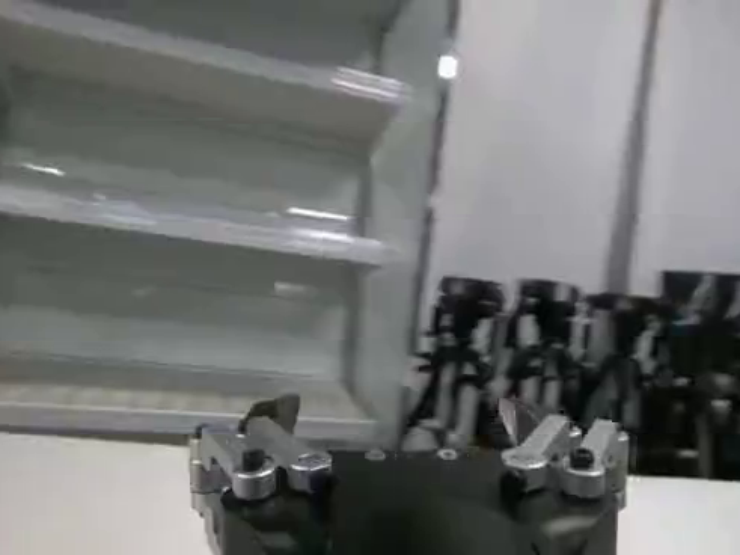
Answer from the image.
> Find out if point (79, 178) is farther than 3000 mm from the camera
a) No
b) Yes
a)
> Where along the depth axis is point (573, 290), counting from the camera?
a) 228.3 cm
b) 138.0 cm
b)
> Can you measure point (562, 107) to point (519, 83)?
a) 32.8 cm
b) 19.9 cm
b)
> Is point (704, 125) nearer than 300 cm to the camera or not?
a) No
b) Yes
b)
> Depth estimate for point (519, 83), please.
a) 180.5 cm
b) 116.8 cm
a)
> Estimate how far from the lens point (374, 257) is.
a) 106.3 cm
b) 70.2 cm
a)
